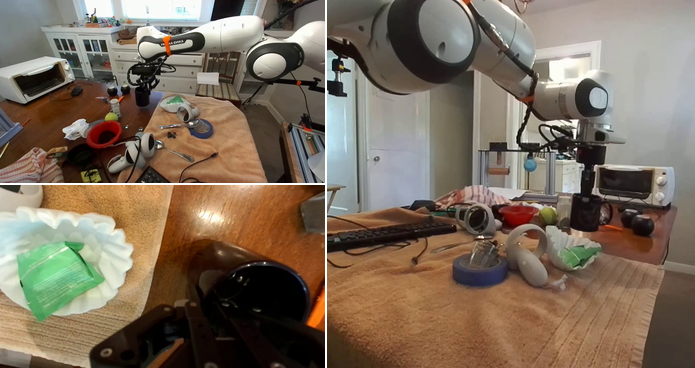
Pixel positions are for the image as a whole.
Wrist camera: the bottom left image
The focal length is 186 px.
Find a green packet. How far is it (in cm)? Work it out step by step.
Pixel: (58, 274)
Edge pixels: (23, 292), (81, 256)
Size in the image = sqrt((81 - 23)^2 + (292 - 256)^2) = 68 px
True size: about 8.3 cm
Distance from the camera = focal length * true size / size in the image = 186 * 8.3 / 68 = 22.7 cm
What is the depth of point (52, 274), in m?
0.221
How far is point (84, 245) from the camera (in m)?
0.244
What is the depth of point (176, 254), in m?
0.261
